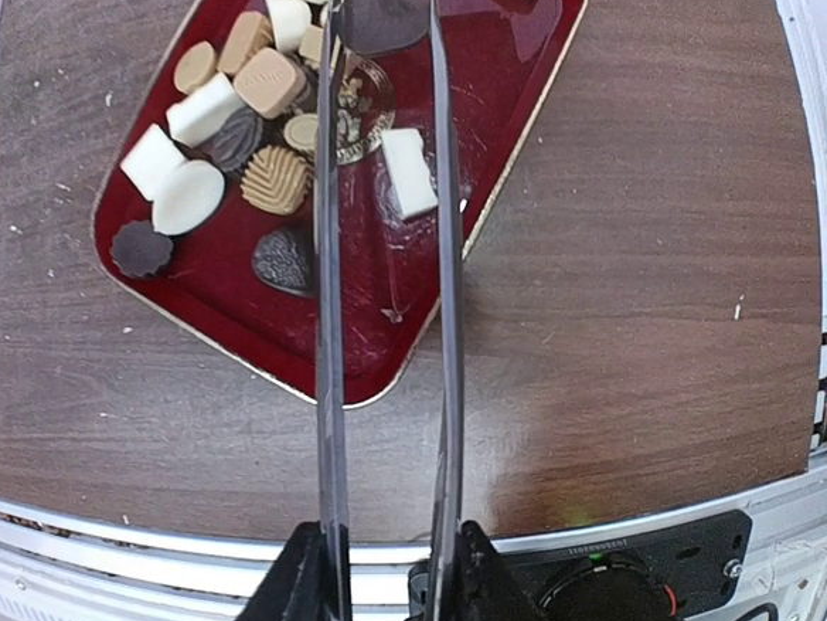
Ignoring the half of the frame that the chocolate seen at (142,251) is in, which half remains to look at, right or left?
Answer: right
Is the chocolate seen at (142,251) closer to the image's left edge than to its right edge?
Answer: yes
